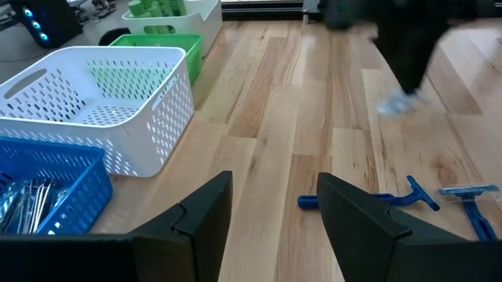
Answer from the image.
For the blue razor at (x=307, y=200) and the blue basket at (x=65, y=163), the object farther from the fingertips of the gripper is the blue basket.
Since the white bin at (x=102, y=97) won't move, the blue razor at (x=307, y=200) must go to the left in the image to meet it.
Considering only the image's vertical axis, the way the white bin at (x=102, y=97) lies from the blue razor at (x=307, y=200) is up.
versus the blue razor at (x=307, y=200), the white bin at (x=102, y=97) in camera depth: farther
